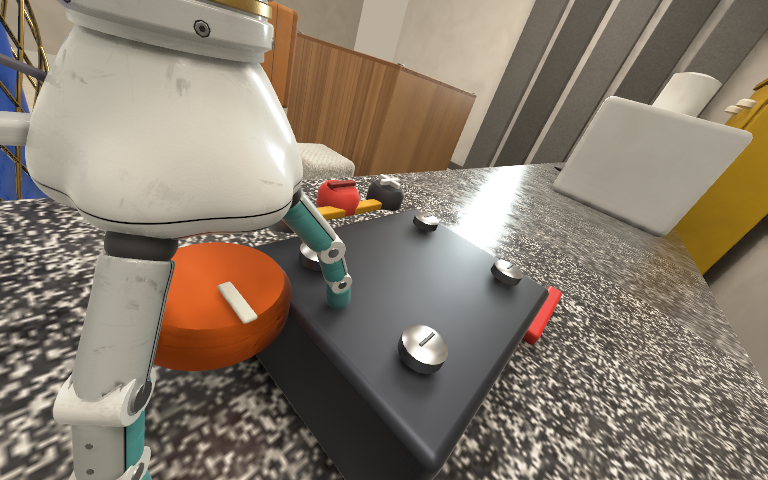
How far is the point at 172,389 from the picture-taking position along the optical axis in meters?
0.235

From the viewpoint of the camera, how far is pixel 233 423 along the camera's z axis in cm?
22.8

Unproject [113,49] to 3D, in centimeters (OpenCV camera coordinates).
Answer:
(-7.4, -5.2, 7.9)

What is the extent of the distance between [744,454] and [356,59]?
266.8 centimetres

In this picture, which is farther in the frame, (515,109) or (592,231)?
(515,109)

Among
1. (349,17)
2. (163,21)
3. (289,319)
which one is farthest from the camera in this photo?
(349,17)

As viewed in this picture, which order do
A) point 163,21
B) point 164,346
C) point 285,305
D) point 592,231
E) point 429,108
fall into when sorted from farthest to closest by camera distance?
point 429,108, point 592,231, point 285,305, point 164,346, point 163,21

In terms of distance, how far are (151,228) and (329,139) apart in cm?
280.3

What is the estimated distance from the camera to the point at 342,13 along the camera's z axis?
6.627m

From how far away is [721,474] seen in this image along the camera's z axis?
0.321 metres

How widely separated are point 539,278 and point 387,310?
0.480m

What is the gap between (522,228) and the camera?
839mm

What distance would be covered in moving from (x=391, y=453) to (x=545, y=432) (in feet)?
0.731

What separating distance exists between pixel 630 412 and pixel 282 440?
16.17 inches

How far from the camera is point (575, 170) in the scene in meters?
1.388

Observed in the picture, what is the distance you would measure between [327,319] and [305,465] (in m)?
0.113

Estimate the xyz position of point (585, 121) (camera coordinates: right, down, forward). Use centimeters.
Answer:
(262.9, -154.6, 378.3)

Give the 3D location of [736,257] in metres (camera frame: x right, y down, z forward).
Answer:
(2.891, 0.144, 2.378)

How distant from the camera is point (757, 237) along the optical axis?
2.294 meters

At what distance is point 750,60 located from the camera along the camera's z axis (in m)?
2.945

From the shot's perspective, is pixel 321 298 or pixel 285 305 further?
pixel 321 298

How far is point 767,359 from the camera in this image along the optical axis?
148.4cm

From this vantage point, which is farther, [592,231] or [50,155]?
[592,231]
